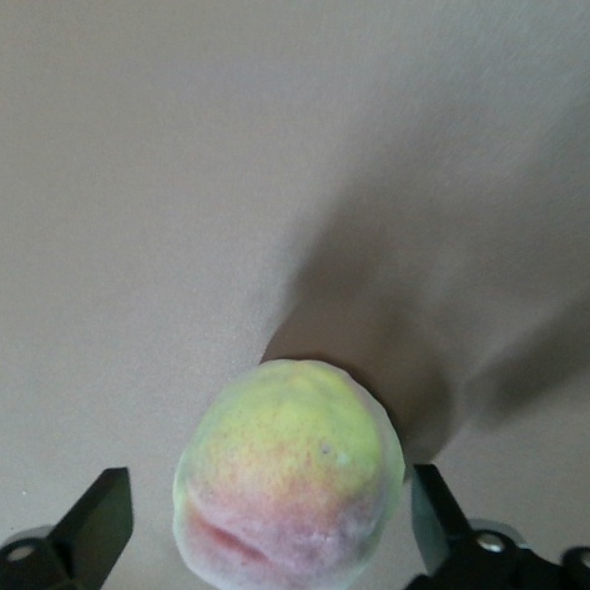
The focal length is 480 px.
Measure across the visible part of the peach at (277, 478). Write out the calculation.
True size ~ 6.2 cm
Endpoints: (196, 432), (379, 536)
Size in the image = sqrt((379 - 196)**2 + (536 - 432)**2) = 210 px
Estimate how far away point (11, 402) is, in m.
0.25
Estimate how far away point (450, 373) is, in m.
0.16
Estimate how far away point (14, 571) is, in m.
0.10
